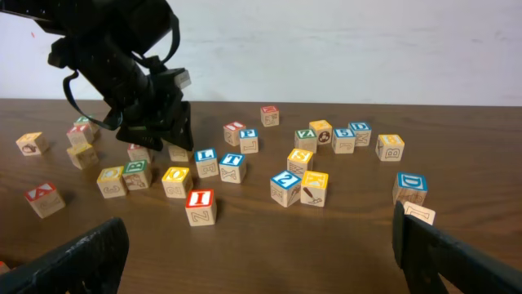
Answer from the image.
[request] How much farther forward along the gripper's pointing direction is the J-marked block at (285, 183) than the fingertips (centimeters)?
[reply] 20.4 cm.
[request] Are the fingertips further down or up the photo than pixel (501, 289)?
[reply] Up.
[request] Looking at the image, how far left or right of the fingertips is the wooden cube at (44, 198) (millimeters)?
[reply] 271 mm to the left.
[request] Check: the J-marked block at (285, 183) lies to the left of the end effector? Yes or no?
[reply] No.
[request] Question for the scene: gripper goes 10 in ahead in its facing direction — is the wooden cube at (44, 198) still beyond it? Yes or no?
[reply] No.
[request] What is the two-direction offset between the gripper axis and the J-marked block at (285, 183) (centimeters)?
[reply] 3.2 cm to the right / 10.5 cm down.
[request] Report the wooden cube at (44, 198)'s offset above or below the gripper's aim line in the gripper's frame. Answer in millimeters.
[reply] 126 mm down.
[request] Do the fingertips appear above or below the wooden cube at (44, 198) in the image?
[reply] Below.
